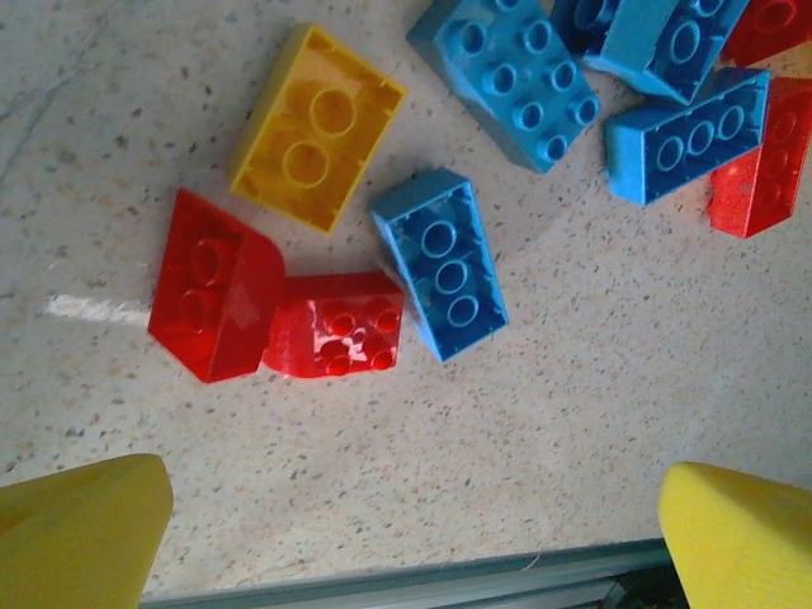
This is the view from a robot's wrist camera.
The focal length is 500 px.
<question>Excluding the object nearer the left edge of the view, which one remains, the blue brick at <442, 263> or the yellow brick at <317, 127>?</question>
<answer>The blue brick</answer>
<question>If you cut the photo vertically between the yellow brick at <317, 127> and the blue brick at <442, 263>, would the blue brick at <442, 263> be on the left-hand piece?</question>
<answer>No</answer>
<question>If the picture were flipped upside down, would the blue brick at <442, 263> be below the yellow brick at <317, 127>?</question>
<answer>No</answer>
